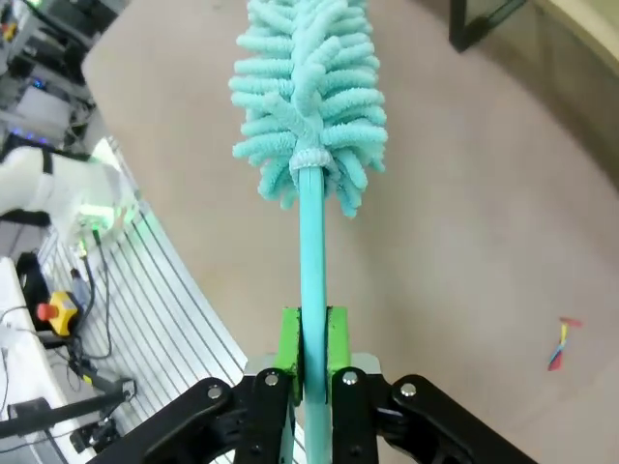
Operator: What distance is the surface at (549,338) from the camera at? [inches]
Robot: 11.4 inches
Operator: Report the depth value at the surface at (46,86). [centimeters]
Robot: 160.4 centimeters
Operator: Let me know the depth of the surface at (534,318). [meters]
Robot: 0.297 meters
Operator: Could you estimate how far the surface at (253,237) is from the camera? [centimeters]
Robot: 40.3 centimeters
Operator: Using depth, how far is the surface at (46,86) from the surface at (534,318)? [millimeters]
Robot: 2497 millimeters
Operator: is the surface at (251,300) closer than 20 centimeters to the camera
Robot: no
